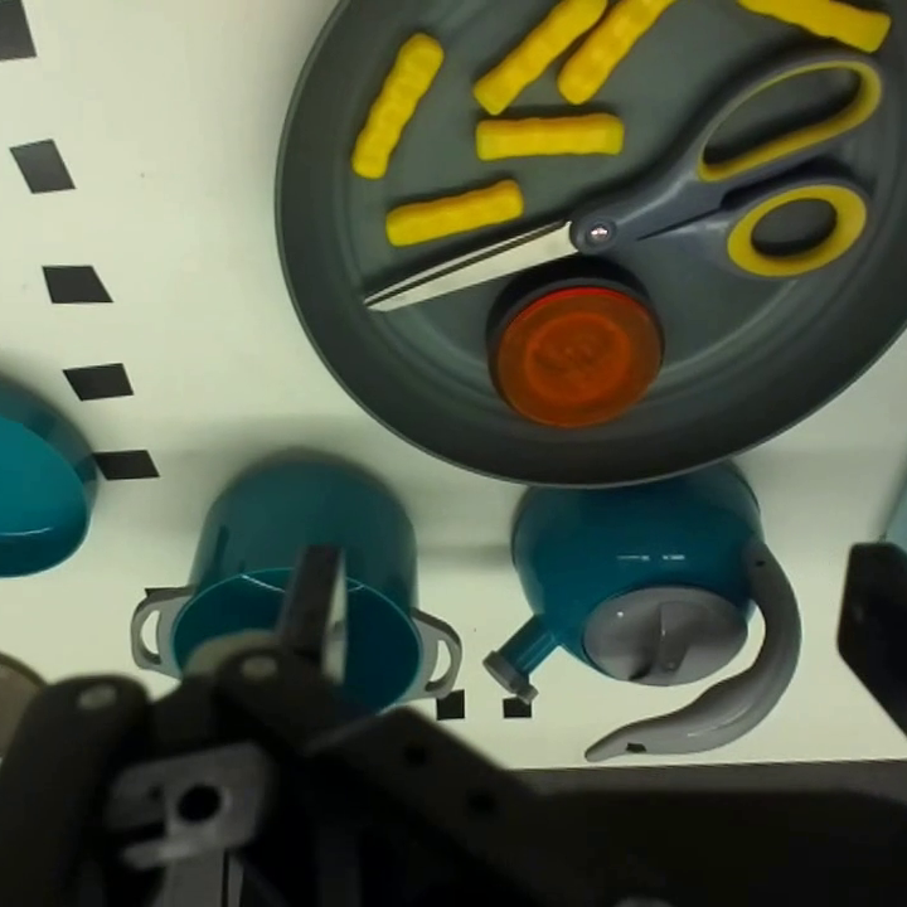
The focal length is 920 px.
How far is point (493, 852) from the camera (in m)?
0.078
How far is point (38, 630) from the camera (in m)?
0.537
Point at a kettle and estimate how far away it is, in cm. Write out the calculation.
Pixel: (649, 568)
Edge pixels: (514, 634), (794, 597)
Apparent size = √((794 - 514)² + (634 - 597)²) = 282 px
Physical size ≈ 12.5 cm
Distance from the camera = focal length × physical size / apparent size = 920 × 12.5 / 282 = 40.8 cm
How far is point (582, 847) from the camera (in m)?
0.076
